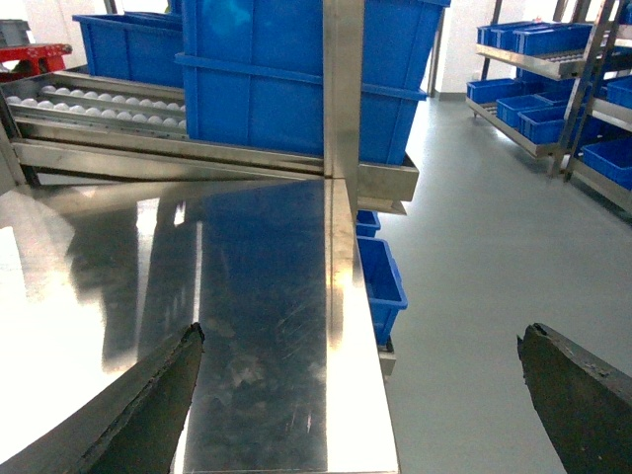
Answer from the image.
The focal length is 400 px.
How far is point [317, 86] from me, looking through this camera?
752 mm
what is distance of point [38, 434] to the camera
302 mm
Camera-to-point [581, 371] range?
76 mm
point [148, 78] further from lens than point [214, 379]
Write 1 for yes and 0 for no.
1
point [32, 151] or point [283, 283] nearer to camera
point [283, 283]
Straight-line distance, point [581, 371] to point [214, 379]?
320 mm
